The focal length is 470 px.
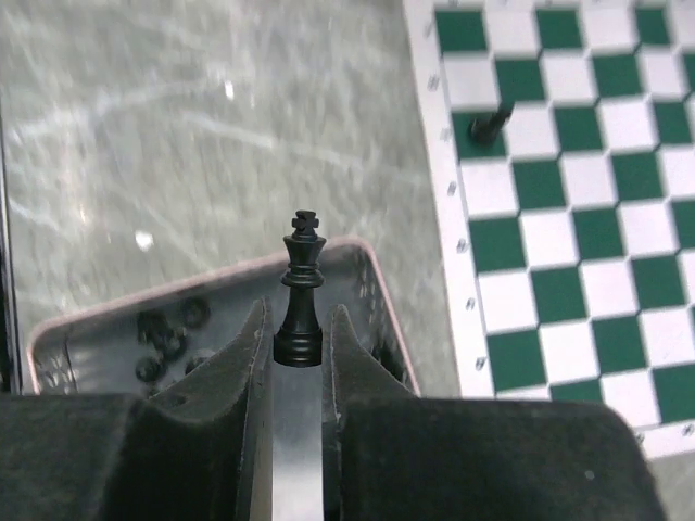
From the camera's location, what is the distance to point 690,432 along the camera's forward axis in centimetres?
32.1

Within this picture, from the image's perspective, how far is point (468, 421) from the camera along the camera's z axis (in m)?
0.033

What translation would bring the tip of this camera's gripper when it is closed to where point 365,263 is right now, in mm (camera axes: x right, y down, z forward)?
(23, -17, 110)

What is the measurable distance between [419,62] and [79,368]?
282mm

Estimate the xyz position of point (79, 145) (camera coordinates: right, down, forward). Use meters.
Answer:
(-0.159, -0.068, 0.269)

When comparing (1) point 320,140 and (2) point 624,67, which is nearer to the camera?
(1) point 320,140

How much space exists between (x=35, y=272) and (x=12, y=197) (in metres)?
0.046

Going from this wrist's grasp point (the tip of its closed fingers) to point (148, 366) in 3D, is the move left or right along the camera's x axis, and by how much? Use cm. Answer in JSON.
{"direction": "left", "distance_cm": 9.6}

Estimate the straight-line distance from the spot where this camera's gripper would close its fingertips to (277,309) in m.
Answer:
0.130

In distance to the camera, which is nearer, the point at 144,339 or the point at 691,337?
the point at 144,339

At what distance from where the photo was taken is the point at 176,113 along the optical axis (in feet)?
0.928

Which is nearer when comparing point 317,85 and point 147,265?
point 147,265

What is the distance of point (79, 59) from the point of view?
0.276 meters

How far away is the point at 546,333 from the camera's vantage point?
309 mm

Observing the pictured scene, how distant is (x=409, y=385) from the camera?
0.812 feet

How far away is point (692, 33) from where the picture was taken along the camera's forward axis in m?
0.362

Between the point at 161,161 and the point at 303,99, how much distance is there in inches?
3.81

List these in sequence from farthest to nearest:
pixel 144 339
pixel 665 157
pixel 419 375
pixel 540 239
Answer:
pixel 665 157 → pixel 540 239 → pixel 419 375 → pixel 144 339

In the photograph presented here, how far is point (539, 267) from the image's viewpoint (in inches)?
12.36

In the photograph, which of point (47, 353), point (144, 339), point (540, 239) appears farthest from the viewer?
point (540, 239)

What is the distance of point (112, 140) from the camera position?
0.897 feet

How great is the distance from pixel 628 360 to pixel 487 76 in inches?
8.32

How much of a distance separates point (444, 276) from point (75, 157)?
0.235m

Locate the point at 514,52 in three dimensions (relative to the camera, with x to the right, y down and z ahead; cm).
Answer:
(11.5, -14.4, 33.1)

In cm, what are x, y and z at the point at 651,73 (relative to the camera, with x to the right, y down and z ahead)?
(22.0, -13.6, 35.0)

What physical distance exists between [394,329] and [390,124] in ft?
0.458

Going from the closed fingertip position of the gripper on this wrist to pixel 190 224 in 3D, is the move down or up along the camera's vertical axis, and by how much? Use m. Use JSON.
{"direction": "up", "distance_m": 0.040}
